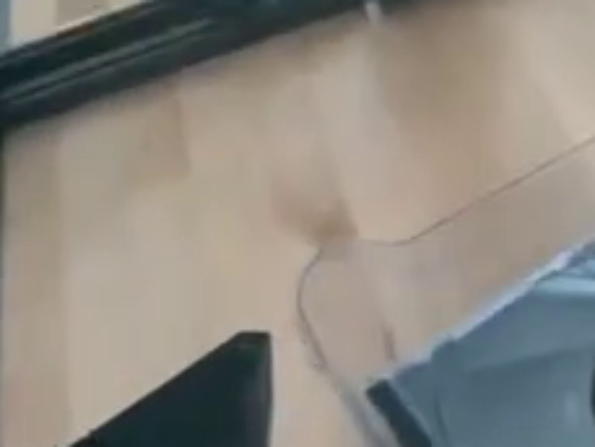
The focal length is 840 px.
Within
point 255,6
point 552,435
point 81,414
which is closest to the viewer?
point 552,435

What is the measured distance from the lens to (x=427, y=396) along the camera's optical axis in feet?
1.395

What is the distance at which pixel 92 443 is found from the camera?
0.252ft

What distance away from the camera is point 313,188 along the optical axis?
53.9 centimetres

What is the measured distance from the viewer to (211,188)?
0.566 metres

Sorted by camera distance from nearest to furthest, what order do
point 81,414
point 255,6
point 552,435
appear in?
1. point 552,435
2. point 81,414
3. point 255,6

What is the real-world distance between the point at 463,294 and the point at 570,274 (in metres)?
0.058

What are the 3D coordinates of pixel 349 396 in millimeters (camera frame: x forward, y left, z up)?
(441, -28, -92)

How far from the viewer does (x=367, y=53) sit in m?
0.602

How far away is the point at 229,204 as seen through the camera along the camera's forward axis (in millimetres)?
553

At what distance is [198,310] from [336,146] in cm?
14.2

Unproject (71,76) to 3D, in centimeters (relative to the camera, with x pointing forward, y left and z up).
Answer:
(65.3, 17.1, 11.1)

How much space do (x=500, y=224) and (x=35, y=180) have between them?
34.1cm

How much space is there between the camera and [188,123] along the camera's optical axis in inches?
24.14

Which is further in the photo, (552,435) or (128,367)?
(128,367)

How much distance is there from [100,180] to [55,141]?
0.069 m

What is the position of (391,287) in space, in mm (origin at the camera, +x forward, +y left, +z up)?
(475, -54, -36)

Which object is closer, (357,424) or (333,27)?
(357,424)

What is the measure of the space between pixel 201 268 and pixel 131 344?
62mm

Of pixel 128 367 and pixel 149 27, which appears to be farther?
pixel 149 27

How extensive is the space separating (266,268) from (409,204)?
0.095m

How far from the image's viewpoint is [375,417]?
1.407ft

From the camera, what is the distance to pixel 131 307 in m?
0.524
